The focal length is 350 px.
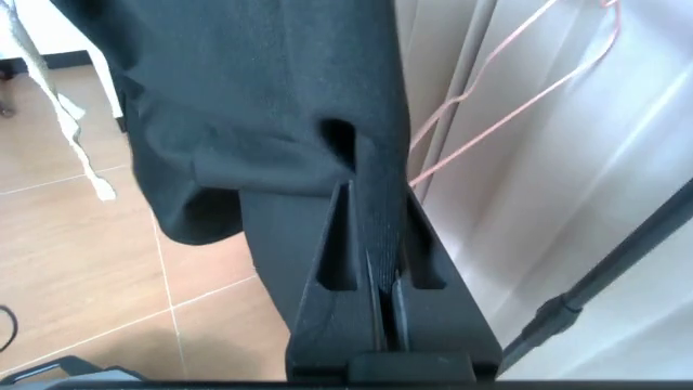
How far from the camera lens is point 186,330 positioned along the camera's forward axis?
1.16 meters

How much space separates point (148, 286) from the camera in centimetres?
124.7

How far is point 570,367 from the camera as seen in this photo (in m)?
0.84

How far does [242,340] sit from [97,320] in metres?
0.48

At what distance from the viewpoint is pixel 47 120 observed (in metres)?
1.78

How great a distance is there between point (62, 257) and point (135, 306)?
374 mm

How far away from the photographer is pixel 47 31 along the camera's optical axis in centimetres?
196.9

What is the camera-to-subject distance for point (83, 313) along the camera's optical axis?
3.770 feet

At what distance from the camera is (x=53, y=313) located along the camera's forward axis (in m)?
1.14

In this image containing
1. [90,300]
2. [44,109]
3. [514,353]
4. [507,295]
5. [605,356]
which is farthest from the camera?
[44,109]

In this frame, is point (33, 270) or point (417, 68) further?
point (33, 270)

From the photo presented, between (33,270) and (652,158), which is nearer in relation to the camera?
(652,158)

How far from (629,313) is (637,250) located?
0.48 m

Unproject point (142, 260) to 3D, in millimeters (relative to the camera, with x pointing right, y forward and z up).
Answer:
(-764, 1315, -241)

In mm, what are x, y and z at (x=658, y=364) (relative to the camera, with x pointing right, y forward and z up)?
(566, 610, -298)

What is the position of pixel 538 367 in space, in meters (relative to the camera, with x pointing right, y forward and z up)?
(0.519, 0.907, -0.451)

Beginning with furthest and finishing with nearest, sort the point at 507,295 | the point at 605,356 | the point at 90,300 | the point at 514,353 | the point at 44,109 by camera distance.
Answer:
1. the point at 44,109
2. the point at 90,300
3. the point at 507,295
4. the point at 605,356
5. the point at 514,353

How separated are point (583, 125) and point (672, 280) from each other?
0.29 m

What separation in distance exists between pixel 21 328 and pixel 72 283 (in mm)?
179

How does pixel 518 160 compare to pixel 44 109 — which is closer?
pixel 518 160

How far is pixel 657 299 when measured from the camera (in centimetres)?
60.0

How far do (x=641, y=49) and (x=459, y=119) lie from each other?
1.191 ft

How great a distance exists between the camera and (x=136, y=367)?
1059mm
